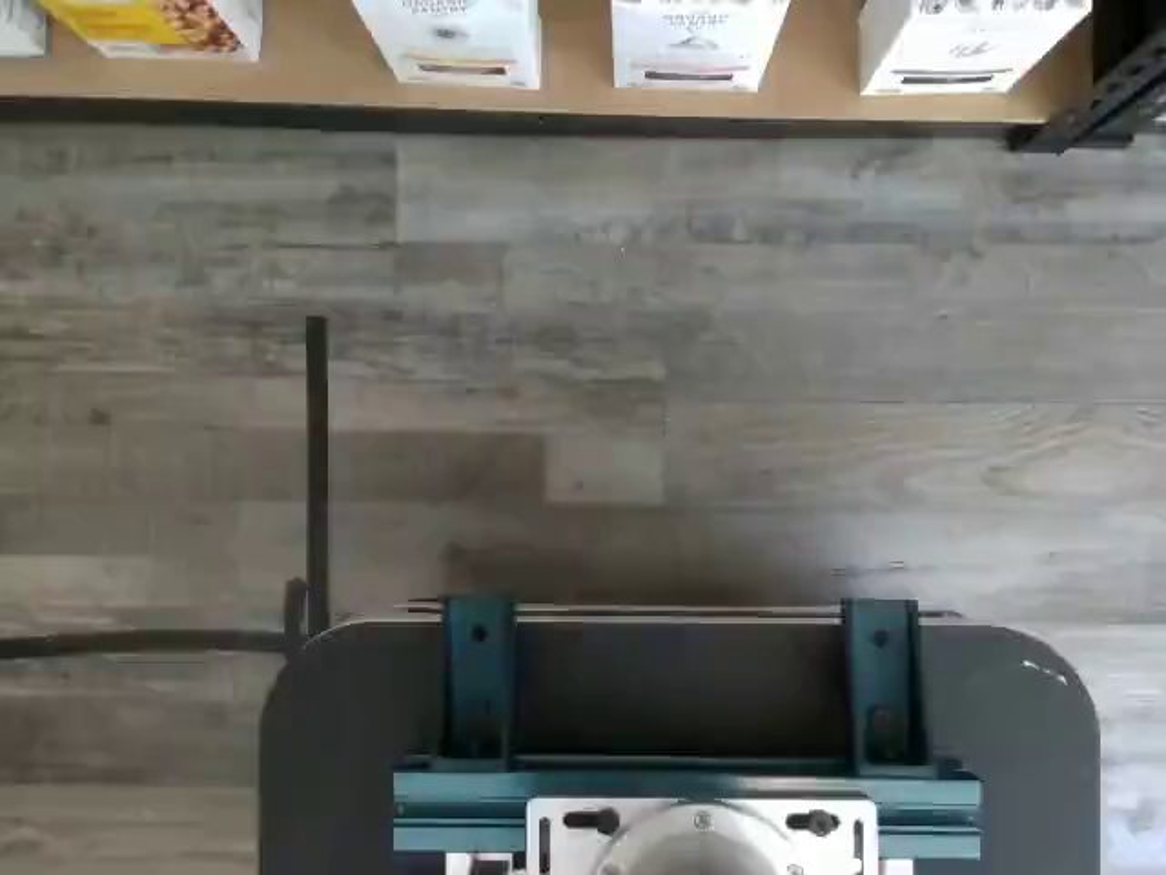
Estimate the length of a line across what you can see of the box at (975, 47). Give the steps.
Physical size: about 14.3 cm
Opposite edges: (860, 47), (1052, 47)
Size in pixels = 1052 - 860 = 192 px
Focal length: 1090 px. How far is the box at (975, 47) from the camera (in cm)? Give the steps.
Depth = focal length * physical size / size in pixels = 1090 * 14.3 / 192 = 81.2 cm
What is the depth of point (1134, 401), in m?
0.978
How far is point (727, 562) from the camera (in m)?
0.982
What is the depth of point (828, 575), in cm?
98.0
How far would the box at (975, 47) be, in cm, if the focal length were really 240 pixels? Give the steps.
Depth = focal length * physical size / size in pixels = 240 * 14.3 / 192 = 17.9 cm
